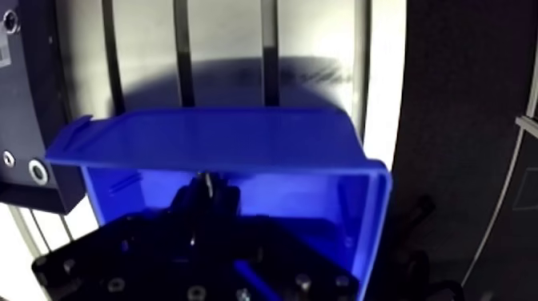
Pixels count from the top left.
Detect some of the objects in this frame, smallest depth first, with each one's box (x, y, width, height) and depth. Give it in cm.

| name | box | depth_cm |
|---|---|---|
| blue plastic bin | [46, 108, 345, 192] | 10.5 |
| black metal block | [0, 0, 85, 213] | 15.4 |

